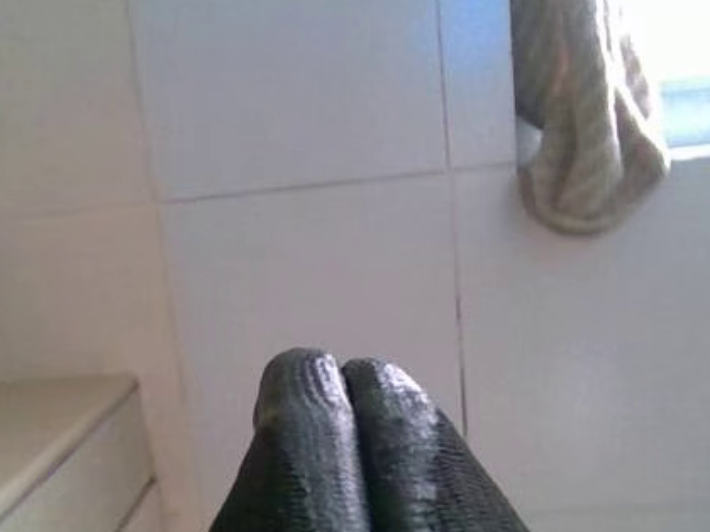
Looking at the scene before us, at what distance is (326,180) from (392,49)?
0.123m

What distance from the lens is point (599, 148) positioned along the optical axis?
0.561m

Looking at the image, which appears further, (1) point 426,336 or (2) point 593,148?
(1) point 426,336

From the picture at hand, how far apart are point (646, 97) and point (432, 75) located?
17.5cm

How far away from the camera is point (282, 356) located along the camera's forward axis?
0.091 m

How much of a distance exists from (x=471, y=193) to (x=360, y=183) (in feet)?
0.321

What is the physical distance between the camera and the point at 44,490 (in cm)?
43.7

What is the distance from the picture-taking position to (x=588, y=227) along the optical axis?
605mm

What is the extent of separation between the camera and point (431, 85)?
0.608 metres

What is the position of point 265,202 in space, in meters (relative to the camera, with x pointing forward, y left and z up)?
(0.626, 0.082, 0.057)

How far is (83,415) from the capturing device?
1.765 ft

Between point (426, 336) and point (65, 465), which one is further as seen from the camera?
point (426, 336)

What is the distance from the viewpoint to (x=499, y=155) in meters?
0.615

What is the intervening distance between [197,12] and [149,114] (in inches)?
3.83

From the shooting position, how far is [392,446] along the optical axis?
0.225 ft

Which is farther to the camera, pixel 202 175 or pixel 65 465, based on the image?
pixel 202 175

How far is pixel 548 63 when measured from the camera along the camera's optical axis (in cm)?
58.4

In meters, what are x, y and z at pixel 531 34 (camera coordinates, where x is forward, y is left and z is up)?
(0.595, -0.143, 0.189)

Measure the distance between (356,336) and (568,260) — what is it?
0.199 meters

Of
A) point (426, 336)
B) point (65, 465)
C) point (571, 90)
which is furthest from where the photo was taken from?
point (426, 336)

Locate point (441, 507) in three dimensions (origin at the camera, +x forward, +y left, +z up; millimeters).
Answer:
(61, -8, -22)

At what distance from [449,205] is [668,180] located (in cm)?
18.4

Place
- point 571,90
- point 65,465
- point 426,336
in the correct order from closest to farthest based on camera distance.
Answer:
1. point 65,465
2. point 571,90
3. point 426,336
